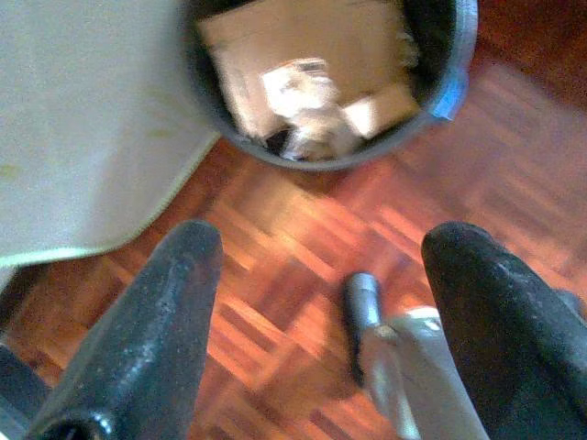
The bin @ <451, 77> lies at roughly 379 mm from the camera.
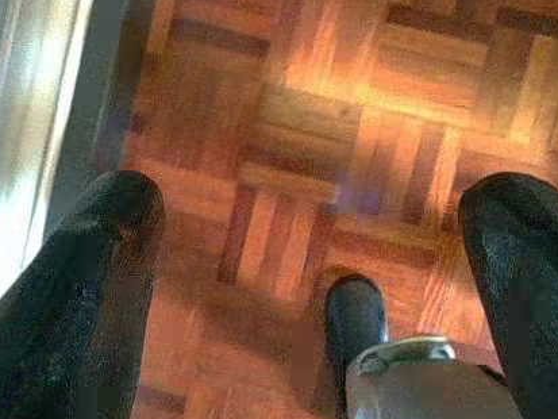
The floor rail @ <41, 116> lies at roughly 526 mm from the camera.
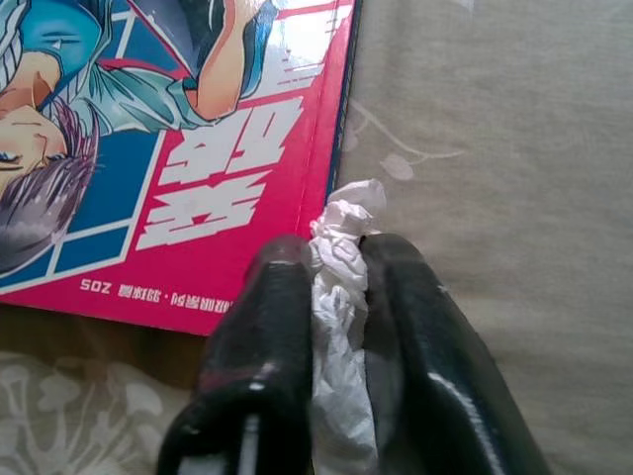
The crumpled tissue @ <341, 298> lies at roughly 99 mm from the camera.
